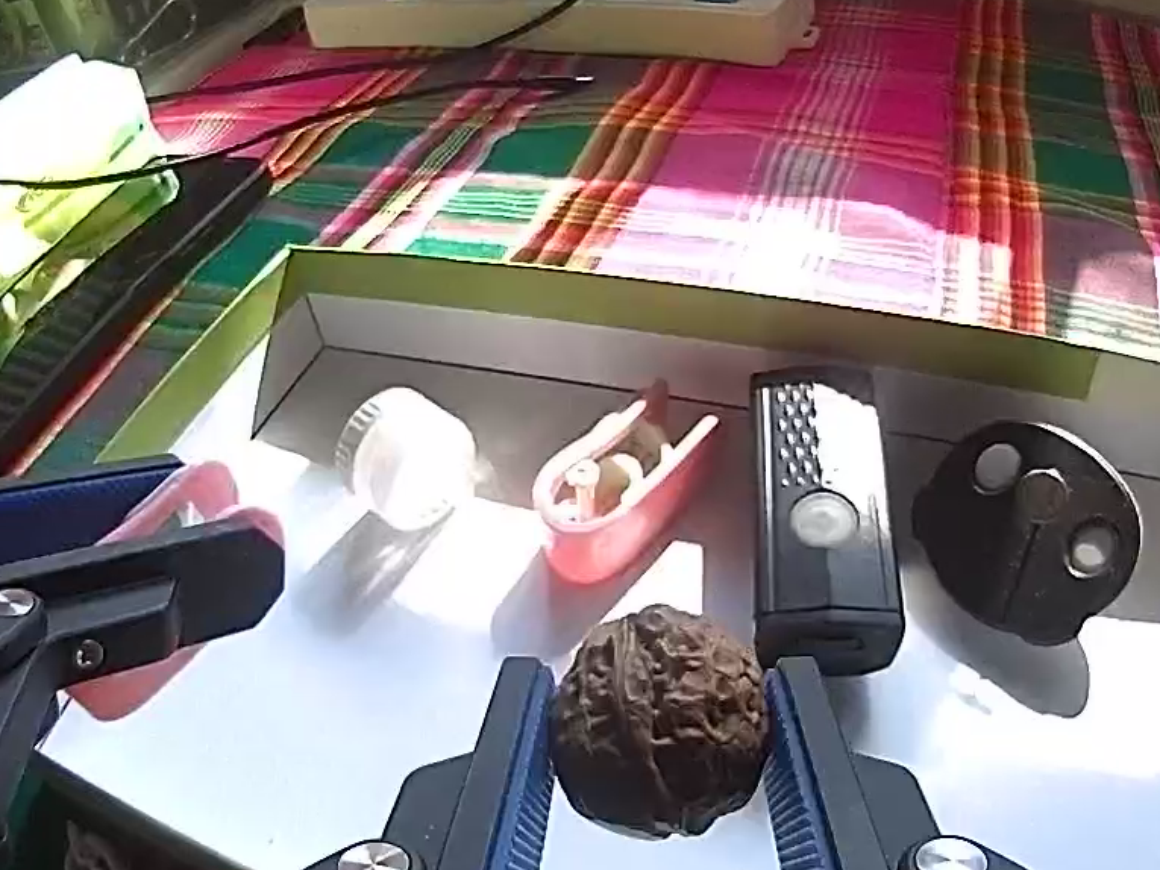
Query: Is the black remote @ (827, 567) narrow enough relative to a 44 mm gripper opening? (yes/no)
Result: yes
Query: Which vertical direction in the frame gets the black remote over to the white power strip?
Result: up
Query: With fingers that open to 56 mm, is the walnut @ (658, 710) narrow enough for the gripper to close around it? (yes/no)
Result: yes
Query: Suppose the walnut doesn't move. Would the black remote have to travel farther from the camera or closer to the camera to reach it?
Result: closer
Query: hey, quick one: which side does the black remote need to scoot toward to be centred horizontally in the picture?
Result: left
Query: Should the walnut go down or up in the frame in order to reach the white power strip?
Result: up
Query: How does the black remote compare with the white power strip in distance from the camera? Answer closer or farther.
Result: closer
